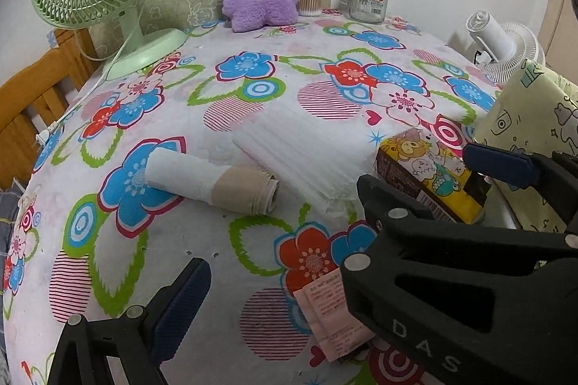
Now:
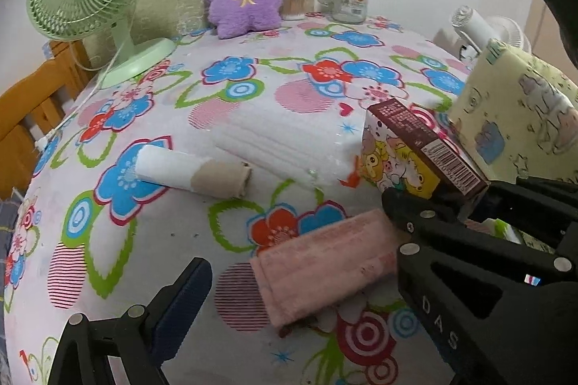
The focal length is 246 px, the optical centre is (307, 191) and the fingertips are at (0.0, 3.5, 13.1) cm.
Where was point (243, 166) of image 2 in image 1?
[268, 178]
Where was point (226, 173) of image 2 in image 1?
[250, 184]
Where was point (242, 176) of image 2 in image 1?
[268, 189]
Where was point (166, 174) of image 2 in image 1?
[179, 182]
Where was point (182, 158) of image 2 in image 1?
[196, 164]
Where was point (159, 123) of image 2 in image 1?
[170, 121]
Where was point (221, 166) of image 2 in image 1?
[244, 175]
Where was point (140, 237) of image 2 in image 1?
[152, 252]
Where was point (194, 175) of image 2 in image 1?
[212, 184]
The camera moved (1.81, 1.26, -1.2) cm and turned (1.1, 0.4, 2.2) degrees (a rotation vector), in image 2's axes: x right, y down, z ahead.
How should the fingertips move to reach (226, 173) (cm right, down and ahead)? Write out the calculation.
In image 1: (250, 184)
Lens distortion: too large to triangulate
Depth by eye ≈ 14.8 cm
Right of the camera ≈ -5.1 cm
Down from the camera ≈ -1.1 cm
Offset = (right, down, depth) - fingertips = (-5.1, -1.1, 14.8) - (0.0, 3.5, 13.1) = (-5.1, -4.6, 1.7) cm
Between the fingers? no
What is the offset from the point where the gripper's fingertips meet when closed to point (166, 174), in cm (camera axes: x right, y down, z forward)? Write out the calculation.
In image 1: (179, 182)
Lens distortion: too large to triangulate
Depth by eye ≈ 15.1 cm
Right of the camera ≈ -9.9 cm
Down from the camera ≈ -1.2 cm
Offset = (right, down, depth) - fingertips = (-9.9, -1.2, 15.1) - (0.0, 3.5, 13.1) = (-9.9, -4.7, 2.0) cm
Between the fingers? no
